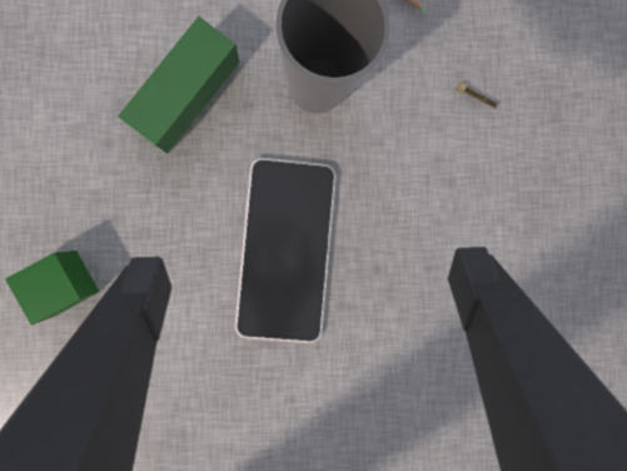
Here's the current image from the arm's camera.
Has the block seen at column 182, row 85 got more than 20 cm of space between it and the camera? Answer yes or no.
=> yes
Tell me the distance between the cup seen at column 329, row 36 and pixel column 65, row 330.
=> 29.8 cm
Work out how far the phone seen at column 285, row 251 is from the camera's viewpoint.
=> 36.3 cm
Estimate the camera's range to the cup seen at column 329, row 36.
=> 33.2 cm
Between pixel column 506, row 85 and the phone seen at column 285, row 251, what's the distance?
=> 23.0 cm
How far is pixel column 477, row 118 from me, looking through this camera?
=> 38.3 cm
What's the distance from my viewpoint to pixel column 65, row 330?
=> 35.8 cm
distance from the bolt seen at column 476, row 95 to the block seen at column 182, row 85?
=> 23.3 cm
